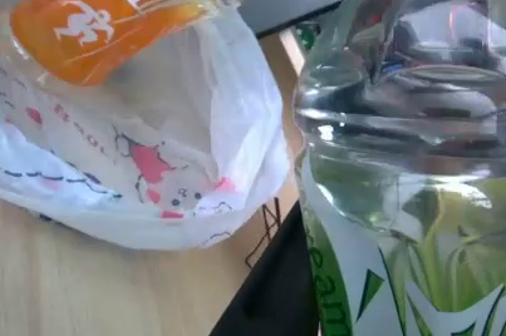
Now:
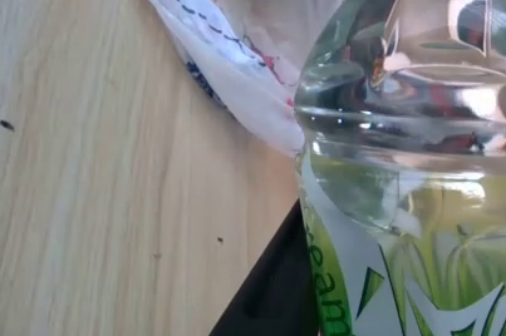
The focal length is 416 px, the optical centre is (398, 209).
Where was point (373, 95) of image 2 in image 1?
moved
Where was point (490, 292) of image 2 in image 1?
moved
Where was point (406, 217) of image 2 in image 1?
moved
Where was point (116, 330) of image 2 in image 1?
out of view
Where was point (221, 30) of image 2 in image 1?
[62, 176]
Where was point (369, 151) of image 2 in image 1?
moved
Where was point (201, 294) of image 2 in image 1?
out of view
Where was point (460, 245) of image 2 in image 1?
moved
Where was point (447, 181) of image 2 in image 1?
moved
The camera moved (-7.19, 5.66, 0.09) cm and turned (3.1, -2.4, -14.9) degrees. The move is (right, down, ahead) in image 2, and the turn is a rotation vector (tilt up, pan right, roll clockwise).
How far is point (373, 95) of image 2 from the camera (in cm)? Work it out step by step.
In image 1: it moved, so can't triangulate
Depth by eye: about 8.0 cm
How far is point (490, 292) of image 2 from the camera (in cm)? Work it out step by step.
In image 1: it moved, so can't triangulate
Depth by eye: about 8.4 cm
